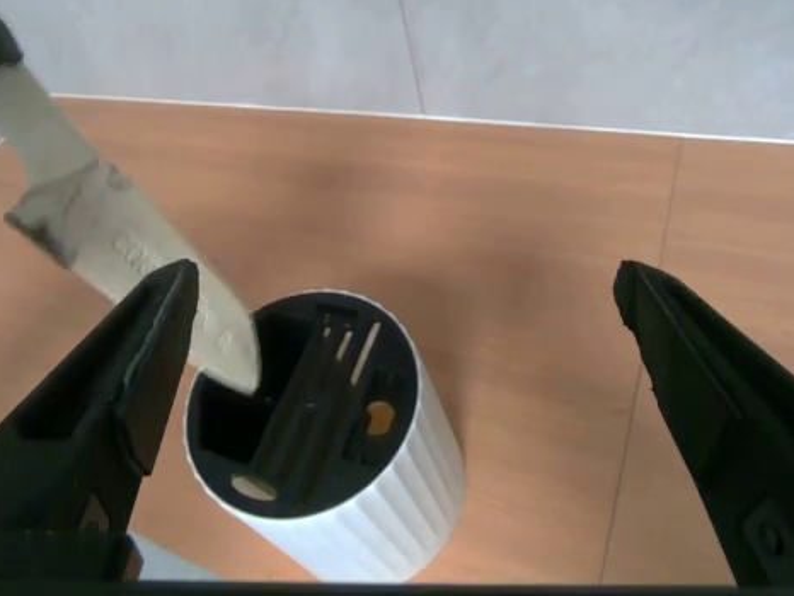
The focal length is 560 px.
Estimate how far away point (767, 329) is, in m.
0.523
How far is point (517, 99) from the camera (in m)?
0.701
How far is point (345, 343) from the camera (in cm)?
35.3
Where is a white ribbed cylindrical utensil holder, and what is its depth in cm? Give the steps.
Position in the image: (343, 482)
Opposite edges: (257, 531), (418, 353)
Size in the image = sqrt((418 - 257)**2 + (531 - 353)**2) = 240 px
Actual size ~ 13.5 cm
Distance from the camera = focal length * actual size / size in the image = 560 * 13.5 / 240 = 31.5 cm
